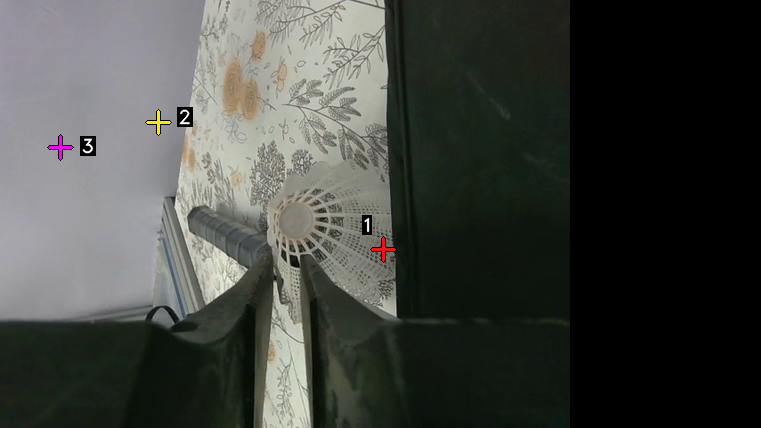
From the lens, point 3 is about 43.8 centimeters away.
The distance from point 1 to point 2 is 40.9 centimeters.
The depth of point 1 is 15.3 centimeters.
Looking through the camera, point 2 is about 47.0 centimeters away.
